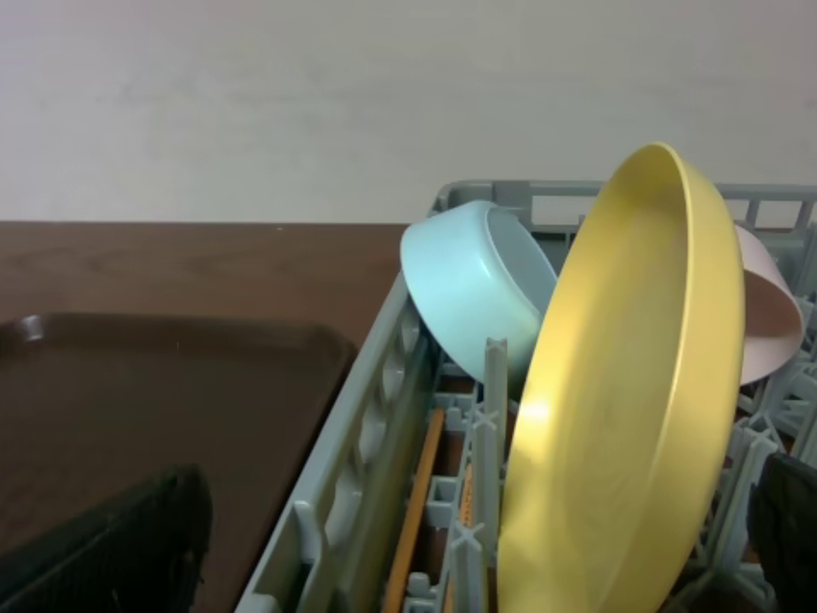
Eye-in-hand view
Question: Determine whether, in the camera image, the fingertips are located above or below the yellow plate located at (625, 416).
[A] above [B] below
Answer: B

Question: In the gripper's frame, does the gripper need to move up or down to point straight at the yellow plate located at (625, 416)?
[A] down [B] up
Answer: A

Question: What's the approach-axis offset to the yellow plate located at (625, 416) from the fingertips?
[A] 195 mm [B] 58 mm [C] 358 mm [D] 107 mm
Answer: D

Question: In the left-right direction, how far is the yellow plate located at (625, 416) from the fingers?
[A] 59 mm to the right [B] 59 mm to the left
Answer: A

